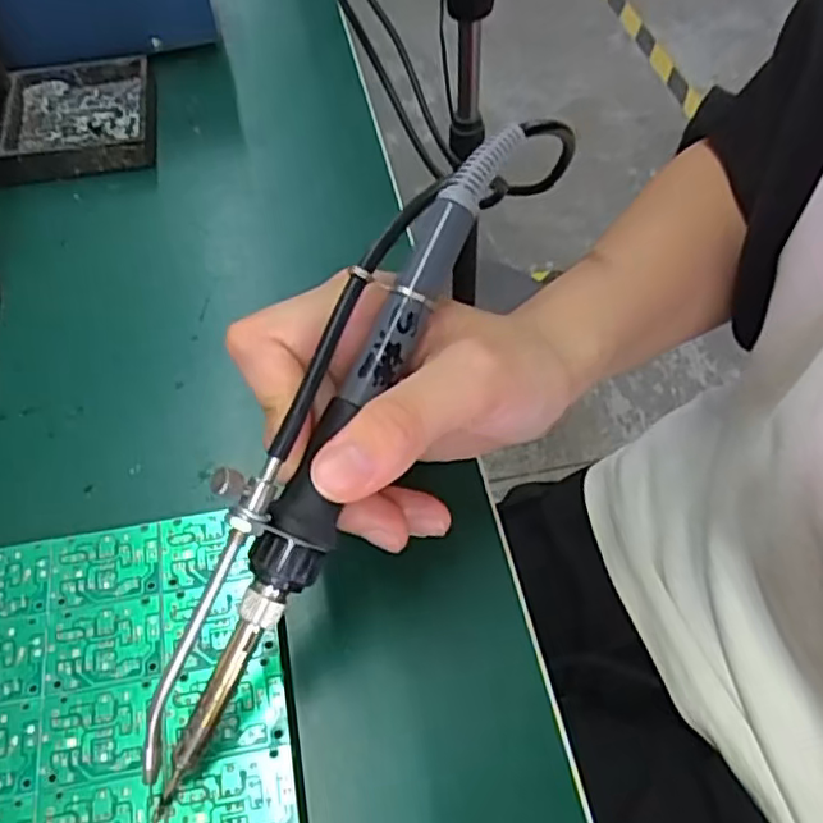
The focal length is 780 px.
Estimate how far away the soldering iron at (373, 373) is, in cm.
21.2
